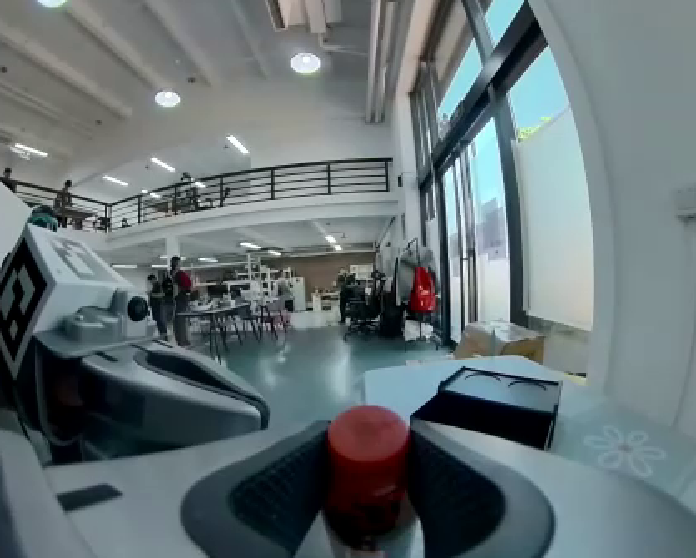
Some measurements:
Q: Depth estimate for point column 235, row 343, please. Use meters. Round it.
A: ~4.1 metres.
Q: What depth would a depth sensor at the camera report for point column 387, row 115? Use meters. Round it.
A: ~5.0 metres.
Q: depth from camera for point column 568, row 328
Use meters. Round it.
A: ~1.3 metres.
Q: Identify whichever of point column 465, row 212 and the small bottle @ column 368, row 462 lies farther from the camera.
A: Point column 465, row 212.
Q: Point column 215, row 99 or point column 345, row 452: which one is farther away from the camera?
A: Point column 215, row 99.
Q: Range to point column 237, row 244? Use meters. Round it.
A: ~5.7 metres.
